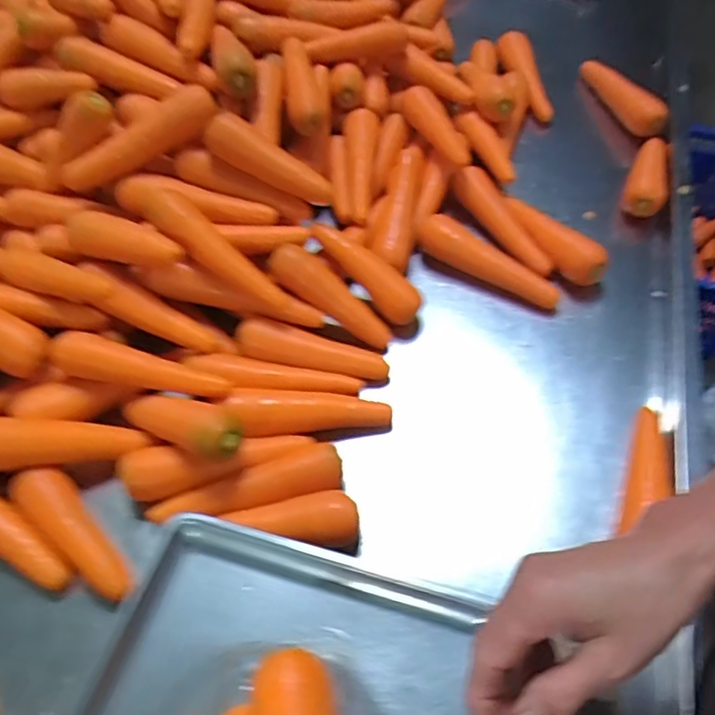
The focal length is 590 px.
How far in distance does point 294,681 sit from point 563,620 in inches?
5.95

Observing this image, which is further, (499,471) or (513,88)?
(513,88)

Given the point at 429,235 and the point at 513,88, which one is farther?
the point at 513,88

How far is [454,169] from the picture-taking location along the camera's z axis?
72.6 cm

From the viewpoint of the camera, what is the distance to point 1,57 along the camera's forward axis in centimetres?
72.6

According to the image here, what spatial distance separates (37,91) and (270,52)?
275 mm

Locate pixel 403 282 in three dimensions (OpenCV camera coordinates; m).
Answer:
(0.050, -0.080, 0.636)

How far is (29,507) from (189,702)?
0.247m

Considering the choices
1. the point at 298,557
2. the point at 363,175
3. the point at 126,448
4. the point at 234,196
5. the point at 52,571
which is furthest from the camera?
the point at 363,175

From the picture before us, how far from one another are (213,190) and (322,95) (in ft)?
0.609

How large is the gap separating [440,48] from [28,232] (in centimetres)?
60.4

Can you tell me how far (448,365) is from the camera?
674 mm

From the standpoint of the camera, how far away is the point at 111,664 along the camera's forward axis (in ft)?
1.552

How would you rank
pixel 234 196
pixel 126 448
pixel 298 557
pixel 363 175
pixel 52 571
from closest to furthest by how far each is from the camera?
pixel 298 557, pixel 52 571, pixel 126 448, pixel 234 196, pixel 363 175

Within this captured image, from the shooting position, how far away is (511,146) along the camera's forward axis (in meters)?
0.828

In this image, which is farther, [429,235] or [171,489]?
[429,235]

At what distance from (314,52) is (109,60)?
0.241m

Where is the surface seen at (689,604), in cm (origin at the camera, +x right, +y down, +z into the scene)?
(16.2, 12.0, 28.4)

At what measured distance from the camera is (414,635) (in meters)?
0.382

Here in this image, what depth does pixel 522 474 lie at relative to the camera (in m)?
0.566

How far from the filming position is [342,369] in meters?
0.605

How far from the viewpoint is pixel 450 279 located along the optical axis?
687 millimetres

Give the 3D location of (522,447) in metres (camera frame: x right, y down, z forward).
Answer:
(0.163, 0.089, 0.580)
